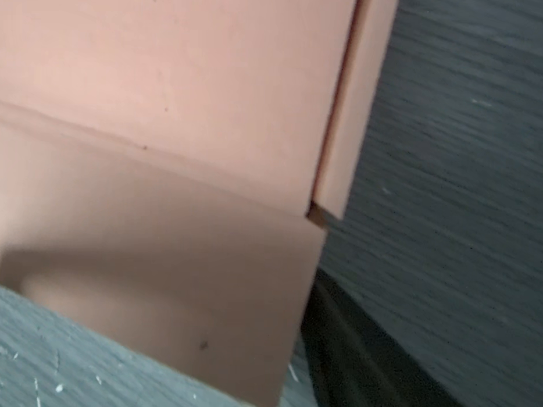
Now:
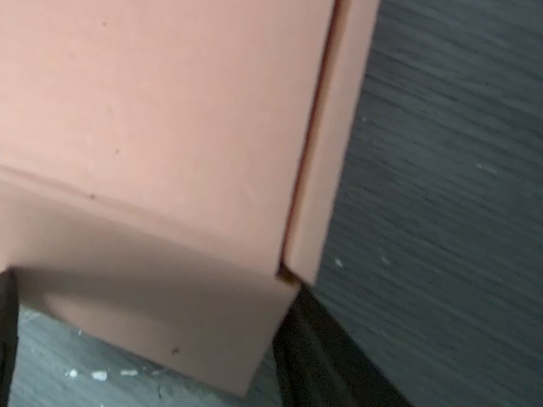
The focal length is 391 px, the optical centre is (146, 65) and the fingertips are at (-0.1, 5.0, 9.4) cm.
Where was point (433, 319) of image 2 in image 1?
[432, 242]
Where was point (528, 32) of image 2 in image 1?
out of view
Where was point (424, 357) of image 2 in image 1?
[424, 277]
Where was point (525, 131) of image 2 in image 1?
[519, 66]
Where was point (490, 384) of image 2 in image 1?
[488, 300]
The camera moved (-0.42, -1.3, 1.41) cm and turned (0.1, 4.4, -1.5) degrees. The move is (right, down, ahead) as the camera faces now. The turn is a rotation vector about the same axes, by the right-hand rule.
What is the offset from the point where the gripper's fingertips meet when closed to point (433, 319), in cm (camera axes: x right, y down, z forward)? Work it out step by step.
Match in image 1: (432, 242)
Lens distortion: small
With the camera's turn undone = (432, 242) rotated by (-0.1, -4.4, 1.5) degrees = (384, 241)
Parallax in y = 241 - 319 = -78 px
Pixels from centre = 241 - 65 = 176 px
Depth = (focal length × move down - pixels from centre × move ahead) / parallax = (391 × (-1.3) - 176 × 1.41) / (-78) = (-508.3 - 248.16) / (-78) = -756.46 / (-78) = 9.7 cm
Right of the camera ≈ 7.2 cm
Down from the camera ≈ 5.9 cm
From the fingertips = (right, down, depth) - fingertips = (7.2, 5.9, 9.7) - (-0.1, 5.0, 9.4) = (7.3, 0.9, 0.3) cm
Between the fingers? no
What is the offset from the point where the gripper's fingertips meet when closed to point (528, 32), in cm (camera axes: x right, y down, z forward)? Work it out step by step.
Match in image 1: out of view, so can't triangulate
Estimated depth ≈ 10.5 cm
Right of the camera = (x - centre x) × depth / focal length = (528 - 146) × 10.5 / 391 = 10.3 cm
Down from the camera = (y - centre y) × depth / focal length = (32 - 65) × 10.5 / 391 = -0.9 cm
From the fingertips = (right, down, depth) - fingertips = (10.3, -0.9, 10.5) - (-0.1, 5.0, 9.4) = (10.4, -5.9, 1.1) cm
Between the fingers? no
